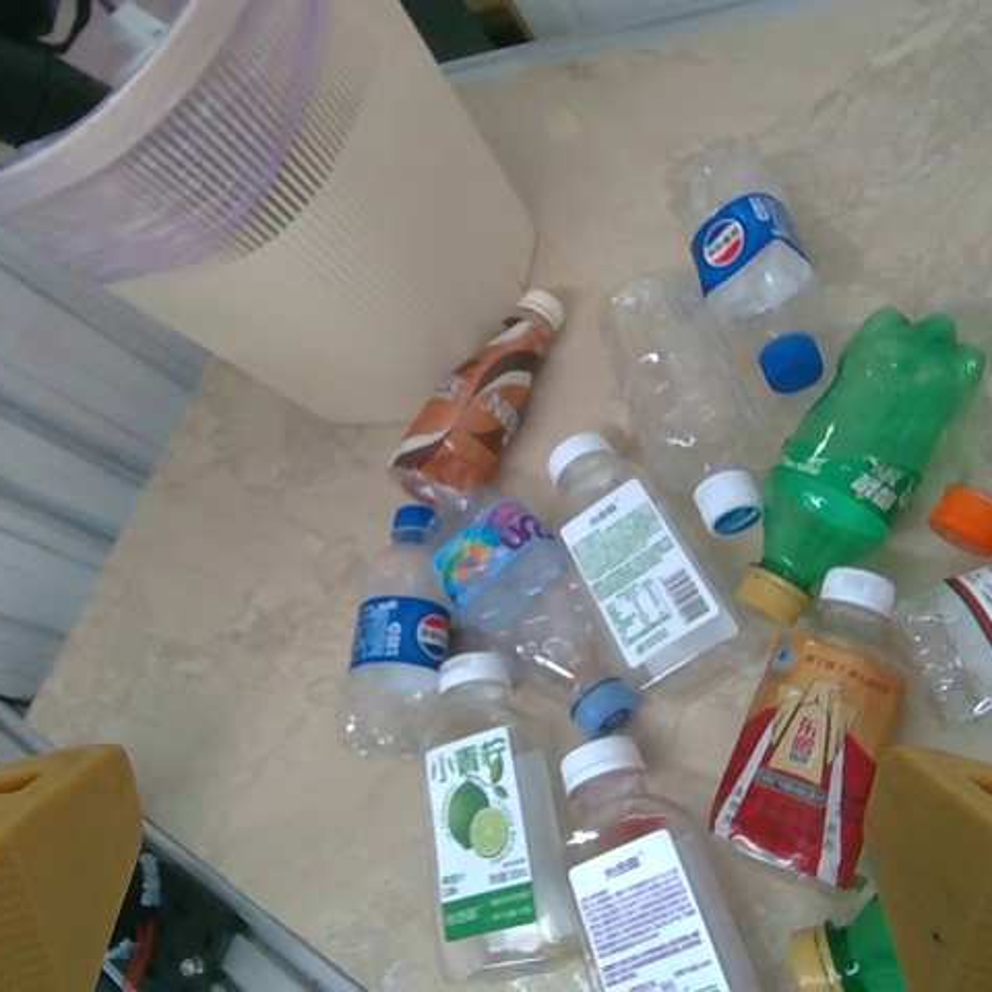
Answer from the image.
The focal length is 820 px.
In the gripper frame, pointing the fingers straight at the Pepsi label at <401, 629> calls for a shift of 5.8 centimetres left and 21.0 centimetres down.
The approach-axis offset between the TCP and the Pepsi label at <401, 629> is 31.5 centimetres.
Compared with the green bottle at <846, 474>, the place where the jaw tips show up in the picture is lower.
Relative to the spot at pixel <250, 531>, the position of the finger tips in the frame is lower.
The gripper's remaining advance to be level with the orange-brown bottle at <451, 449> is 39.7 centimetres.
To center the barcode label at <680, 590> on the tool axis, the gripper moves 8.7 centimetres right and 15.1 centimetres down.
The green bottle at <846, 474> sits 31.4 centimetres from the gripper's fingertips.
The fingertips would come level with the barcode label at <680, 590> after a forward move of 26.8 centimetres.
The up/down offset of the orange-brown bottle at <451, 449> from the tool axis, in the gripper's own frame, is 13.4 centimetres down.
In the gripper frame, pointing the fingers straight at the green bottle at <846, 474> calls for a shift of 15.3 centimetres right and 8.4 centimetres down.
